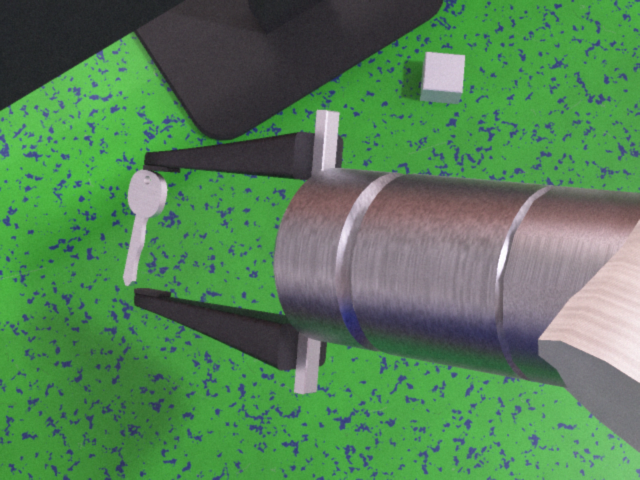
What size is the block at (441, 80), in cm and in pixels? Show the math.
Physical size ≈ 3.7 cm
Edge pixels: (440, 102), (444, 53)
Size in the image = √((444 − 440)² + (102 − 53)²) = 49 px
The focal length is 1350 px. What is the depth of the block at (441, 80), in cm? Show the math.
Distance = focal length × physical size ÷ size in the image = 1350 × 3.7 ÷ 49 = 101.9 cm
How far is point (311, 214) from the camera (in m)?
0.513
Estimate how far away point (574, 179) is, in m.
1.002
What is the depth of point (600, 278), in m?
0.428
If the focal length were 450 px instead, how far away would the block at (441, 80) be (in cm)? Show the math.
Distance = focal length × physical size ÷ size in the image = 450 × 3.7 ÷ 49 = 34.0 cm
